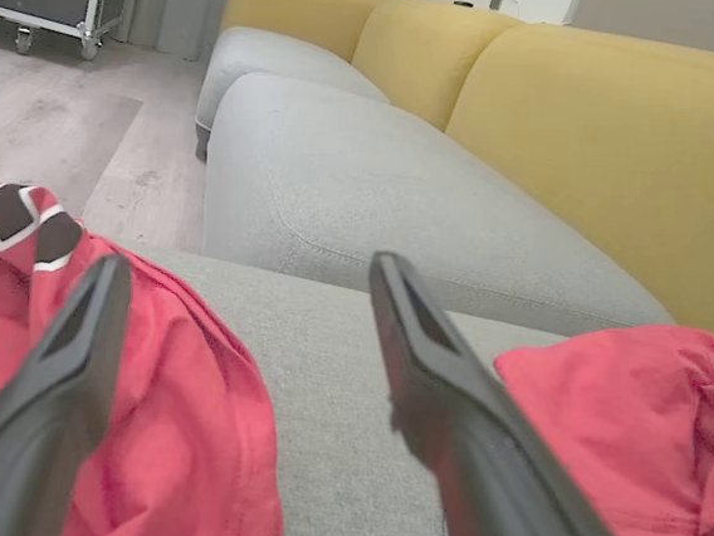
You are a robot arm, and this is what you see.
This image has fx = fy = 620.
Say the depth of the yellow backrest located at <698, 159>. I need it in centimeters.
About 95.4 centimeters
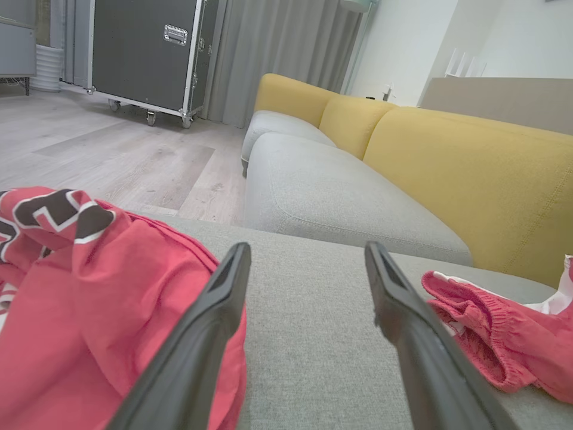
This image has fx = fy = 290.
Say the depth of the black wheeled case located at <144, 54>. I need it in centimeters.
About 220.2 centimeters
